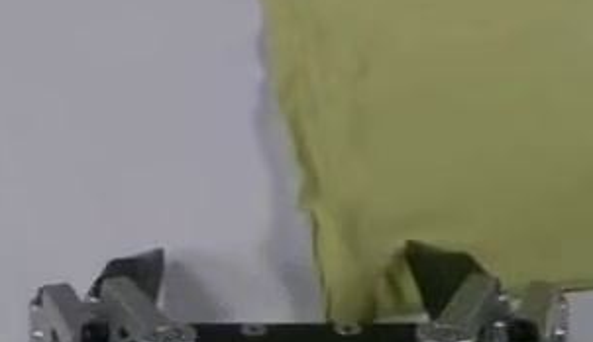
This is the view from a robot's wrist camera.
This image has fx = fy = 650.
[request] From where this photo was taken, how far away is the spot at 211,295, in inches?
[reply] It's 9.1in away.
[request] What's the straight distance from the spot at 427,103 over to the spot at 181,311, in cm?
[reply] About 15.3cm.
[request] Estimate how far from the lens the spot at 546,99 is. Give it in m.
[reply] That's 0.314m.
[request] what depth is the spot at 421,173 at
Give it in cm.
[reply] The depth is 27.3cm.
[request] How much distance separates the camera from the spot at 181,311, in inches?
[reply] The depth is 9.0in.
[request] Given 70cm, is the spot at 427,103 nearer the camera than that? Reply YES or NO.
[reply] YES.
